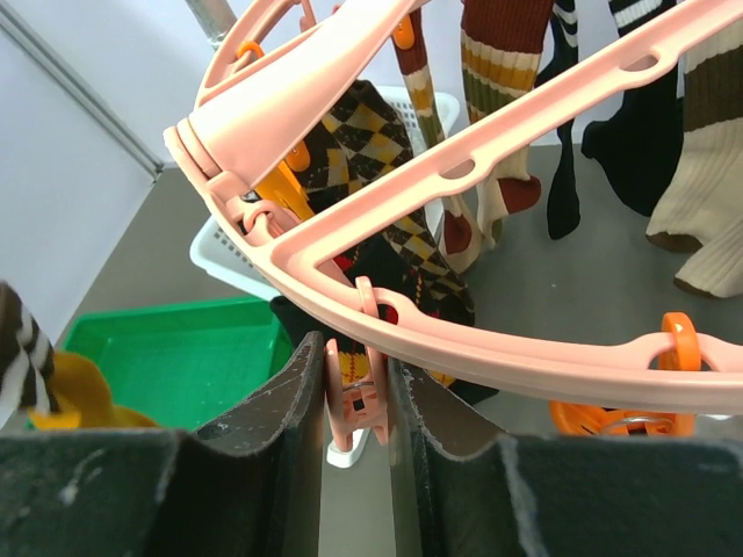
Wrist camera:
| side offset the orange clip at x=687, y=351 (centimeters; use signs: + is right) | 7 |
